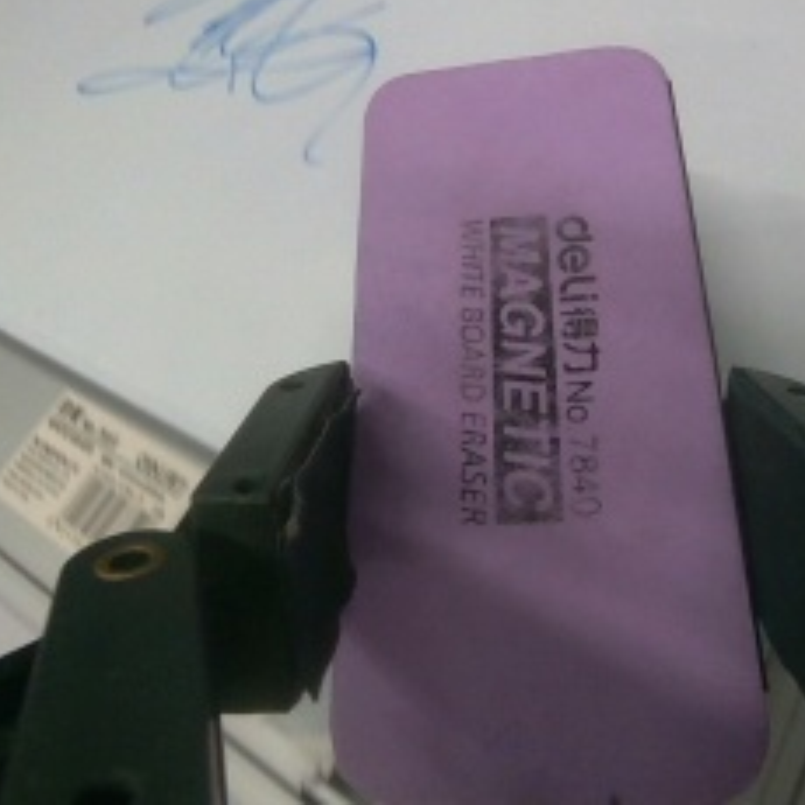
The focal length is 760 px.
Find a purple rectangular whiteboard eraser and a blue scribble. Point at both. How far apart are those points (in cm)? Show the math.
Purple rectangular whiteboard eraser: at (547, 666), depth ~ 8.1 cm
Blue scribble: at (267, 50), depth ~ 24.9 cm
Offset in the image plane ~ 15.8 cm
Depth offset = 24.9 - 8.1 = 16.8 cm
Total distance = sqrt(offset in the image plane**2 + depth offset**2) = sqrt(15.8**2 + 16.8**2) = 23.1 cm
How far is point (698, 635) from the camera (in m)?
0.080
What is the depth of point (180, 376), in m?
0.201
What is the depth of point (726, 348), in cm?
15.8
